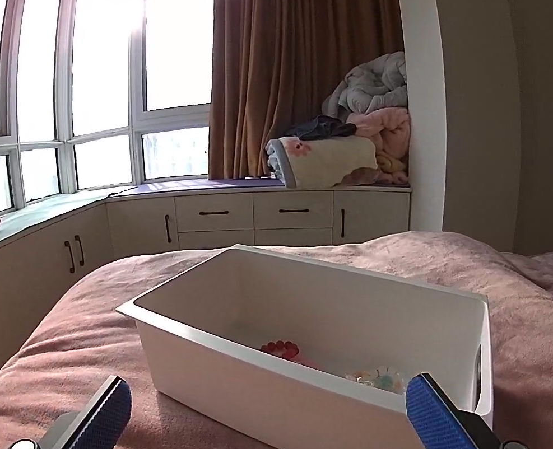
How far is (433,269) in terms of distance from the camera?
1.616 feet

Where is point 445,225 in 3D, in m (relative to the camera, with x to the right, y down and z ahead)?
(0.653, -0.017, 1.229)

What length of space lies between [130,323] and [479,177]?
4.273 ft

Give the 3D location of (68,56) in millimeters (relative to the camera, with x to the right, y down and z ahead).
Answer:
(-1426, -1260, 1904)

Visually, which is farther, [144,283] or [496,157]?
[496,157]

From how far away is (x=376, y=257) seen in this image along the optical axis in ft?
1.94

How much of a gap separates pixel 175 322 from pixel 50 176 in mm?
2290

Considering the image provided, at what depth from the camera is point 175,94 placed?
2.04 meters

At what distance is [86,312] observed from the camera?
444mm

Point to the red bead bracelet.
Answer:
(279, 345)

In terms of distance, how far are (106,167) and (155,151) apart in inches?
14.80

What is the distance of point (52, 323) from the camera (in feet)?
1.41

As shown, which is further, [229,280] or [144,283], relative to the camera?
[144,283]

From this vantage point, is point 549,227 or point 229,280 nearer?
point 229,280

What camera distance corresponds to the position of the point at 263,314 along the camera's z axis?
402 millimetres

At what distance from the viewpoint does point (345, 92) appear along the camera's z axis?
1738 mm

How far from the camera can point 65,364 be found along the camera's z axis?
326mm

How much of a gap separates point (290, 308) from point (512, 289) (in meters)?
0.31
